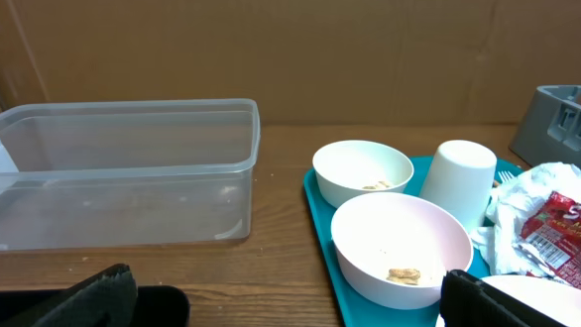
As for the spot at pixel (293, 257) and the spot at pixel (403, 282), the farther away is the spot at pixel (293, 257).
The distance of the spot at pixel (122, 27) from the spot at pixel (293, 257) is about 470mm.
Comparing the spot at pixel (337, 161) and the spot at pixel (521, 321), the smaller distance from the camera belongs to the spot at pixel (521, 321).
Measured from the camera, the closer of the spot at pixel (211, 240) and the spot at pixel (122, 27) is the spot at pixel (211, 240).
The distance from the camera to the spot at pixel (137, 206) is 302mm.
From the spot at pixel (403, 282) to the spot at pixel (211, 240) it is 195mm.
